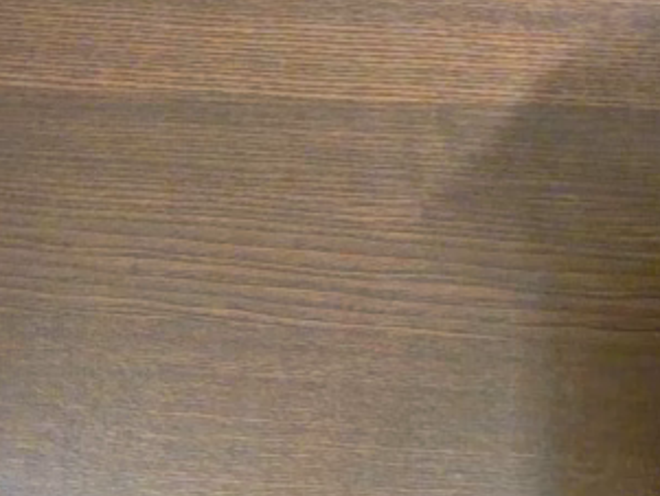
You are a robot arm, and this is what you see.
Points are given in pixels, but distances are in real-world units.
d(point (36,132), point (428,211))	187 millimeters
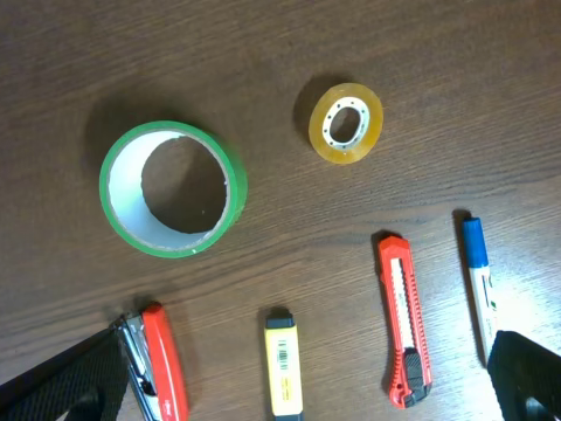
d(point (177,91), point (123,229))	111 millimeters
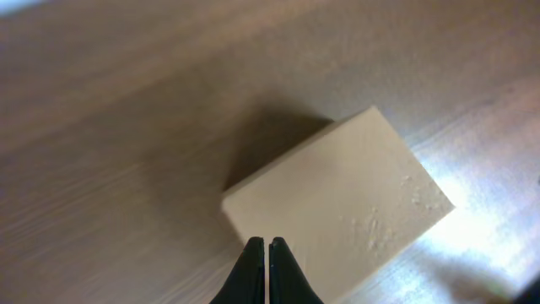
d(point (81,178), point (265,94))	257 millimeters
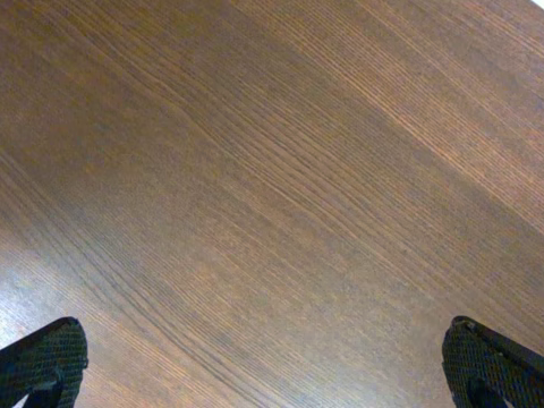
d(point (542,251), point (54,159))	429 millimeters
